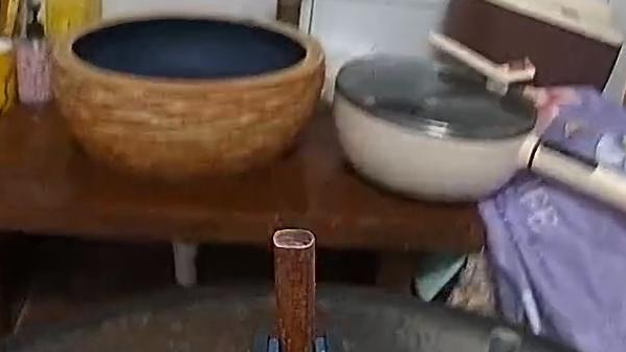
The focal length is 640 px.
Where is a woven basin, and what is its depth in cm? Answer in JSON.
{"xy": [192, 100], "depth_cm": 73.6}
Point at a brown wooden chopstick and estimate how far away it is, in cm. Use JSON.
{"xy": [296, 320], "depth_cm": 11.7}
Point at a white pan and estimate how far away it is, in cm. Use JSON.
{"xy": [432, 131], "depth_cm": 76.6}
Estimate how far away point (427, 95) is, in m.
0.84
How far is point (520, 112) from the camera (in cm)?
83.9
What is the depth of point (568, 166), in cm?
78.0
